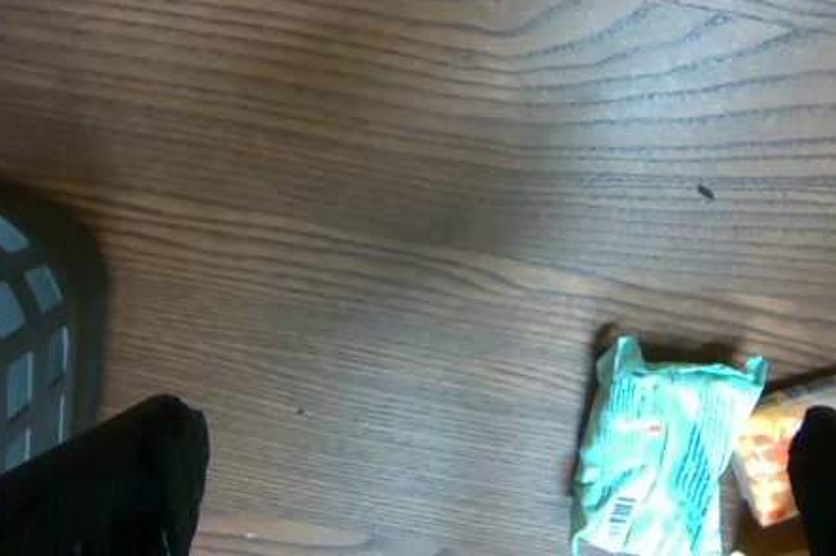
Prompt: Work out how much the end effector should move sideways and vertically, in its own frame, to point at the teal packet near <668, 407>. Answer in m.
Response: right 0.078 meters and down 0.121 meters

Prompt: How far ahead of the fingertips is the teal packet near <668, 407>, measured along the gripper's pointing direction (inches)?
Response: approx. 5.3 inches

